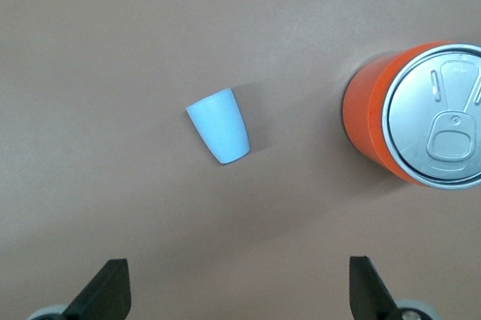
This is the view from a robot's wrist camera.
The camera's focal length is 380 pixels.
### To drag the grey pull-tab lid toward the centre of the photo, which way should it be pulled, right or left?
left

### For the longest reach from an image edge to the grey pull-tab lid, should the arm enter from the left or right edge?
left

